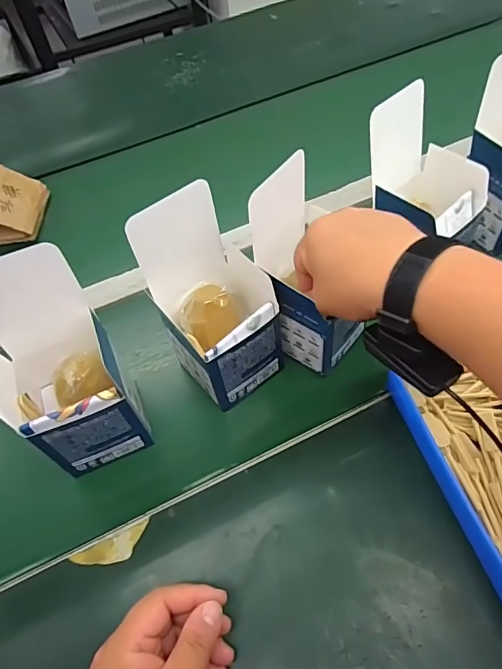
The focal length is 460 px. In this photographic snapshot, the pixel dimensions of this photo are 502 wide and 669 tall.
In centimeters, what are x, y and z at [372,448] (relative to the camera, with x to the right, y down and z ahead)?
(11.0, 10.4, 40.4)

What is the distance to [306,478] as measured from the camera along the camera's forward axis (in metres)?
0.398

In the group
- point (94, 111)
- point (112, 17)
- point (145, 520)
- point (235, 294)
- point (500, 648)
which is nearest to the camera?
point (500, 648)

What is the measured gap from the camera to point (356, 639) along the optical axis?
32.4 centimetres

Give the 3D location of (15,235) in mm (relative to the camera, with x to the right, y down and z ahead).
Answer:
(-314, -128, 631)

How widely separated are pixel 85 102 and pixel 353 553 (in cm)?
82.4

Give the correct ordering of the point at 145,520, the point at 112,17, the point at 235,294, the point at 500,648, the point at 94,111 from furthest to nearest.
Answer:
the point at 112,17, the point at 94,111, the point at 235,294, the point at 145,520, the point at 500,648

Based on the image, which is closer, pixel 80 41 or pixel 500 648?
pixel 500 648

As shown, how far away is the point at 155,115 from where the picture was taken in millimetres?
795

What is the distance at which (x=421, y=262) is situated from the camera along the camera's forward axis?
0.280m

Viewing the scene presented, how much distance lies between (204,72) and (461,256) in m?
0.749

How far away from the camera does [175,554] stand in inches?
14.87

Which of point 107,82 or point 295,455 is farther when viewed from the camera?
point 107,82

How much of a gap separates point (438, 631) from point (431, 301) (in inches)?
9.79

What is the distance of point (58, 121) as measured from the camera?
80.1 cm

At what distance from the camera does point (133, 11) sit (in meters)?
1.901

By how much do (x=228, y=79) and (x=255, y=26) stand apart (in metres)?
0.177

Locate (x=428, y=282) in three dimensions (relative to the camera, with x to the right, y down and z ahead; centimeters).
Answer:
(10.7, -3.0, 27.4)

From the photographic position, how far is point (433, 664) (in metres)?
0.312

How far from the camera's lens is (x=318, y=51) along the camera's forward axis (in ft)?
2.881

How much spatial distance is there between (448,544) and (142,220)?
0.354 meters

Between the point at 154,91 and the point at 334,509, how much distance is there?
0.765 meters
